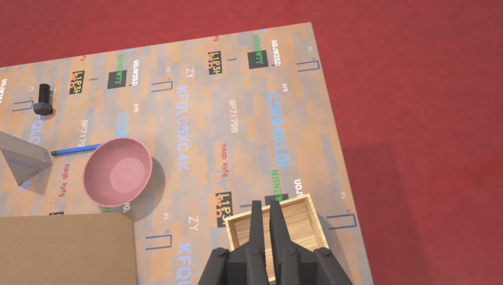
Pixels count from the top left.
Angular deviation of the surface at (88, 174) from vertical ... 24°
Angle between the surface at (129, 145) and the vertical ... 34°
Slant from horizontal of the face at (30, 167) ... 90°
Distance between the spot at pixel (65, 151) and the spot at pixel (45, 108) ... 0.12 m
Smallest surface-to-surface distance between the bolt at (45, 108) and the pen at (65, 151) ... 0.10 m
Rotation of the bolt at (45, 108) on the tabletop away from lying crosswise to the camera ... 77°
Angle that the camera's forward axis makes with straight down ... 21°
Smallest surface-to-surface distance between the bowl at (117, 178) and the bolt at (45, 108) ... 0.18 m
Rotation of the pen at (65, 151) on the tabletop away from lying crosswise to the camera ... 7°
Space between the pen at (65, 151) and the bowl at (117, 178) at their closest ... 0.02 m
